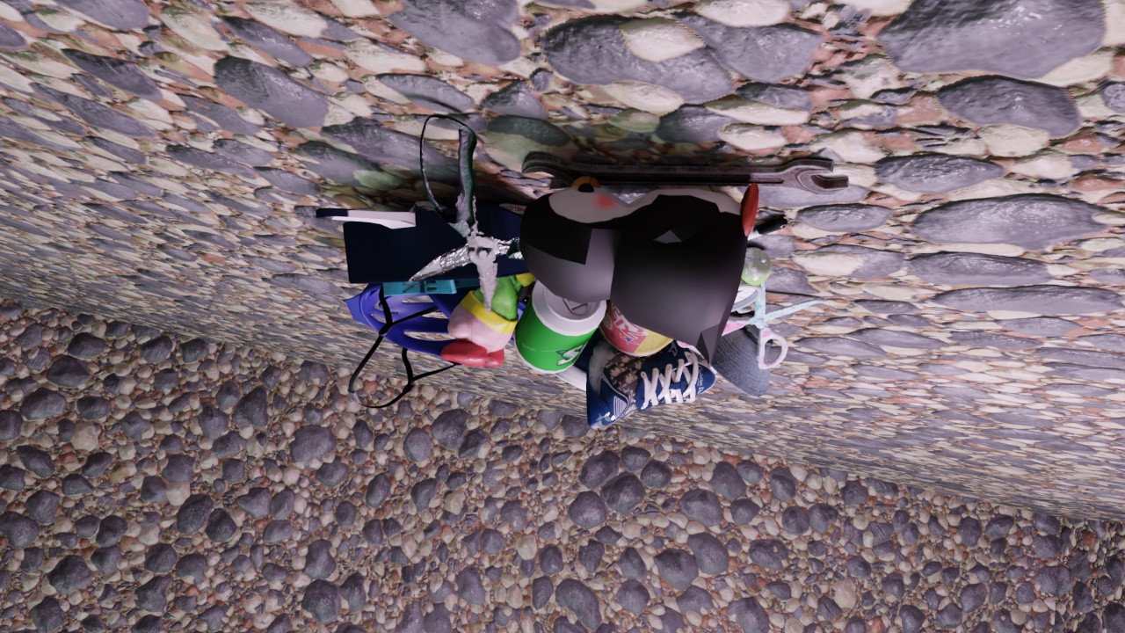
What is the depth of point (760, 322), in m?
0.953
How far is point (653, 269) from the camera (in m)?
0.594
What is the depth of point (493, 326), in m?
0.936
